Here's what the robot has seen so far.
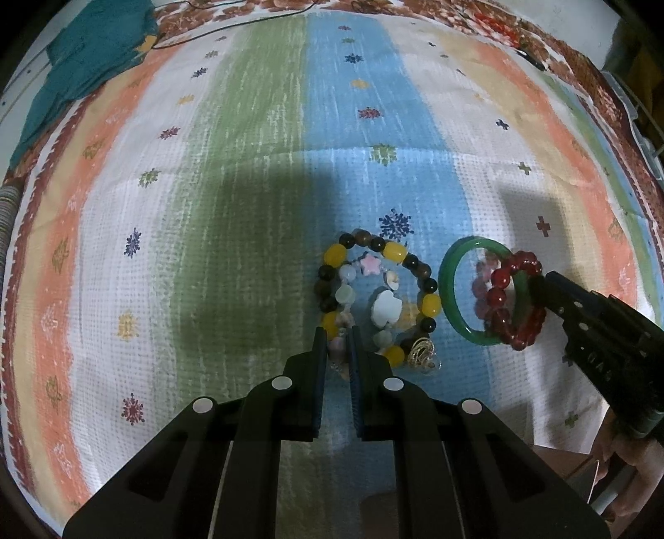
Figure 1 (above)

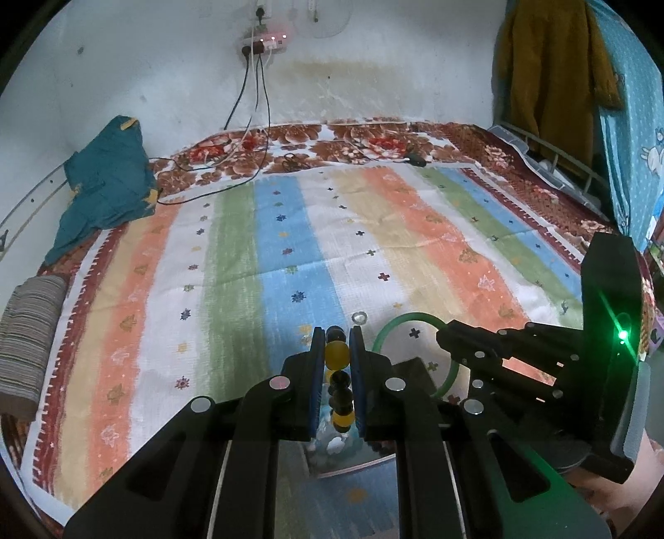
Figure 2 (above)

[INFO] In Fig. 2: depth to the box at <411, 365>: 24.5 centimeters
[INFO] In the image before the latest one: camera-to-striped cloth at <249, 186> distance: 16.2 centimeters
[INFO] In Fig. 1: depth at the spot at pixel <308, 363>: 9.4 centimeters
